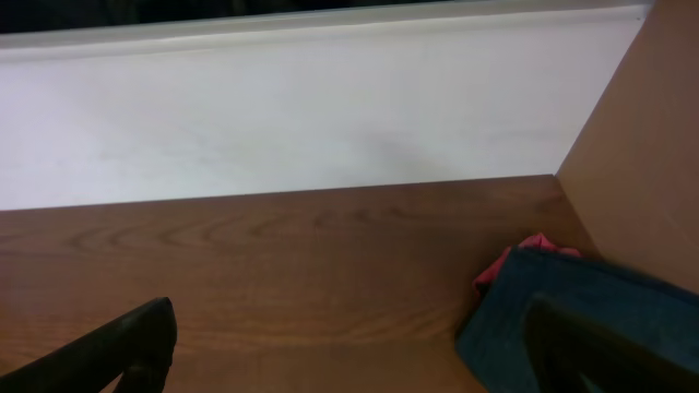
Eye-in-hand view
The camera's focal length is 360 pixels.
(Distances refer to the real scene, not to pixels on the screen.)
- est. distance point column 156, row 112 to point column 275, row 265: 14.3 inches
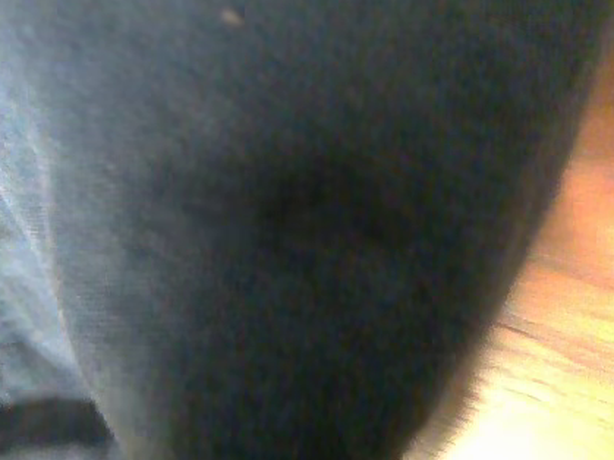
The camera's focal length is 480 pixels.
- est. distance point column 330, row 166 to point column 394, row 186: 0.8 inches
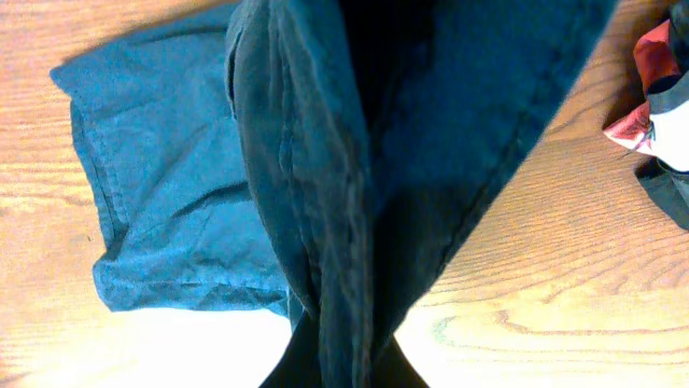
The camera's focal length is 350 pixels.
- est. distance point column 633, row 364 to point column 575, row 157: 10.2 inches
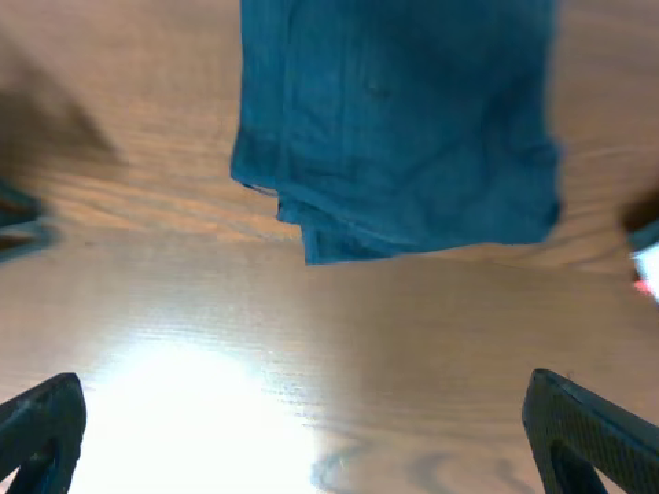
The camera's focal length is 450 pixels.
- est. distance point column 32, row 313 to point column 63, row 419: 15.0 inches
